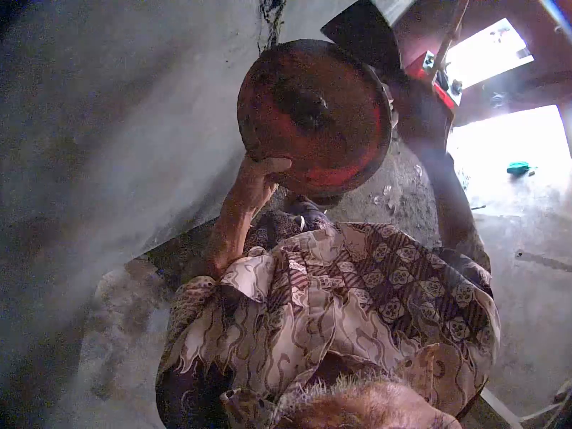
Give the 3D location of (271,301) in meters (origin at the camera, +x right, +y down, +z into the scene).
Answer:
(-0.017, 0.099, 0.239)

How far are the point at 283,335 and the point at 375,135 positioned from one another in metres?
0.39

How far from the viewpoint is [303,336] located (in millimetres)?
198

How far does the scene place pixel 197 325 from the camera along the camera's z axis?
0.742 ft

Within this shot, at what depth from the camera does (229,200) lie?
0.37 m

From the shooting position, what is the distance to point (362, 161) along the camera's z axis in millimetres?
405

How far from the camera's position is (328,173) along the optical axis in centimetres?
39.5

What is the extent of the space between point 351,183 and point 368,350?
31.5cm

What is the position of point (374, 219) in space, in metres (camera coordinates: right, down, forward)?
(1.119, 0.057, 2.623)

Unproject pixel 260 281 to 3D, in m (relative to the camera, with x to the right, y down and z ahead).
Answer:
(-0.033, 0.088, 0.281)

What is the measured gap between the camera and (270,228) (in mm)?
586

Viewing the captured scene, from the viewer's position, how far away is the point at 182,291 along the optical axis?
1.066 ft

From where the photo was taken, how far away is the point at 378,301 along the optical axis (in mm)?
237

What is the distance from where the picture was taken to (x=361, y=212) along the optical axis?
8.824 ft
